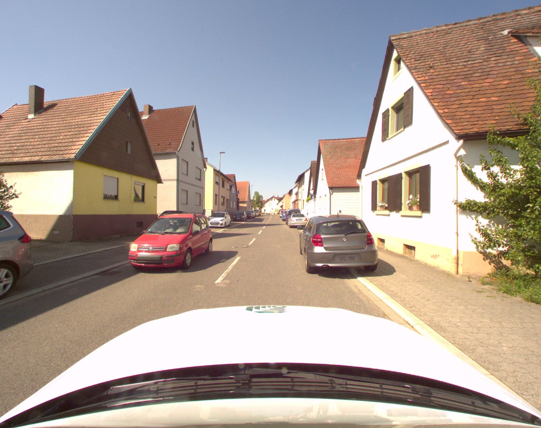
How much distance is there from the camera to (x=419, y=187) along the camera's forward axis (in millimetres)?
7458

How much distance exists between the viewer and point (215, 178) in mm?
34800

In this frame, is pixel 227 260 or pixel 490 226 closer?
pixel 490 226

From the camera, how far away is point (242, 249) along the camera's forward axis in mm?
10242

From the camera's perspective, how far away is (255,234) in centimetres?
1714

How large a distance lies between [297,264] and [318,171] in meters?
19.0

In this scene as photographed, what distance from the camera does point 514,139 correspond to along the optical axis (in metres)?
5.05

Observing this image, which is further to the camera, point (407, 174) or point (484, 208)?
point (407, 174)

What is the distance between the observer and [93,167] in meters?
11.7

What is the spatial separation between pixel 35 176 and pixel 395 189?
1538 cm

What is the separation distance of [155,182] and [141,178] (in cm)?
172

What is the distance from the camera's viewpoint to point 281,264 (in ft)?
24.1

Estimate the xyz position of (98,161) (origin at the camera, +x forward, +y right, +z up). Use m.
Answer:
(11.99, -8.52, 2.55)

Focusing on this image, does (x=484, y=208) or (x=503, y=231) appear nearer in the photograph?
(x=503, y=231)

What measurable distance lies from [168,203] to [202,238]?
48.7ft

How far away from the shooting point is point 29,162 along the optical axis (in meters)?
10.9

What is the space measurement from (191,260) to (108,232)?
8.22 meters

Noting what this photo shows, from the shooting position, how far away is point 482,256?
5.71 meters

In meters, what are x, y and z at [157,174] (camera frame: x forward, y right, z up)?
(17.45, -8.06, 2.81)

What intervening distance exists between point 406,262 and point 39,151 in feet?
52.0

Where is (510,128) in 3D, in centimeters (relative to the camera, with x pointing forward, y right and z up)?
(537, 501, 177)

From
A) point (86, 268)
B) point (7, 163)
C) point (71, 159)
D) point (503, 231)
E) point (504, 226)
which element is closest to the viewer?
point (503, 231)

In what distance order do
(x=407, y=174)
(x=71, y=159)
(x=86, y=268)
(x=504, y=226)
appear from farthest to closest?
(x=71, y=159) → (x=407, y=174) → (x=86, y=268) → (x=504, y=226)
